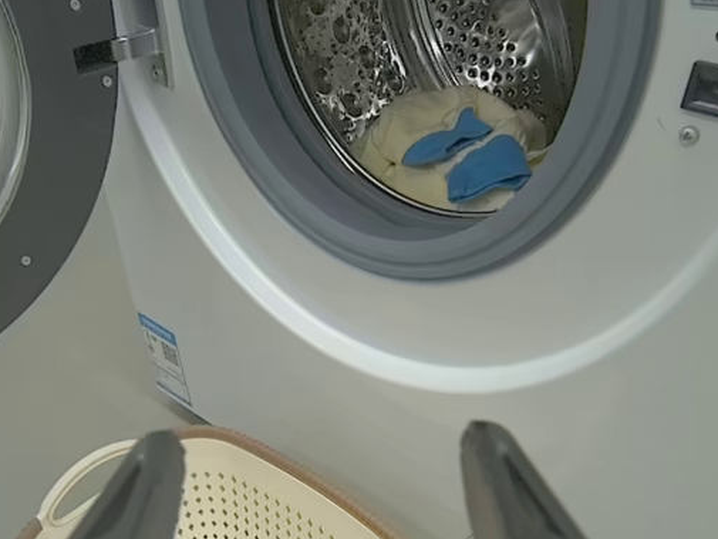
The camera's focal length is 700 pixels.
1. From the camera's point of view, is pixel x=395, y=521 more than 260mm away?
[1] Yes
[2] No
1
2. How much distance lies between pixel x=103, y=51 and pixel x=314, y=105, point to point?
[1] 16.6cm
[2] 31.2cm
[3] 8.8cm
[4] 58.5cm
1
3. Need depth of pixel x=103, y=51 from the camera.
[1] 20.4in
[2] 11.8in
1
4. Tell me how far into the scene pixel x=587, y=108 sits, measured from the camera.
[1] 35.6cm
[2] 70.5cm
1
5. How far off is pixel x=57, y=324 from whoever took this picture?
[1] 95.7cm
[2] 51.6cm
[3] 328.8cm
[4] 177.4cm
1
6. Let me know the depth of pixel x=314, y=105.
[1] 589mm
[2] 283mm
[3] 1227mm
1
